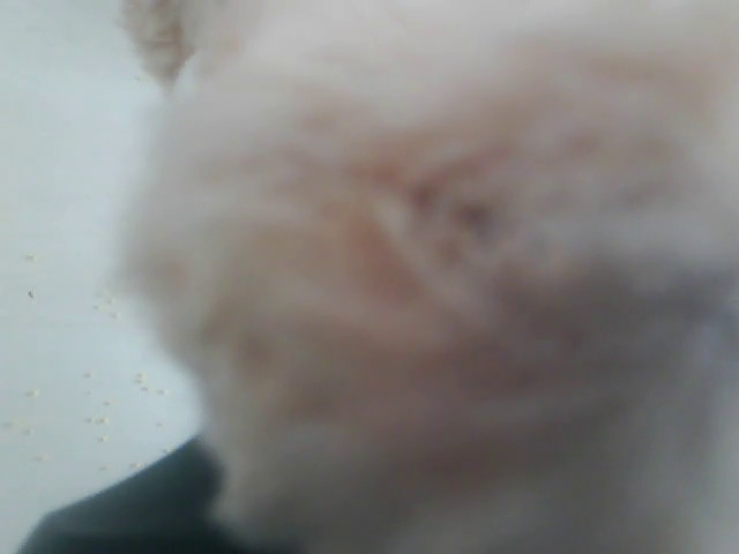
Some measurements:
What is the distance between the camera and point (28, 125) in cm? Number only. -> 20.4
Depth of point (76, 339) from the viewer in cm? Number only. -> 19.5
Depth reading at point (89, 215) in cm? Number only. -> 20.2
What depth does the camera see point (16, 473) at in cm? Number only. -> 18.3
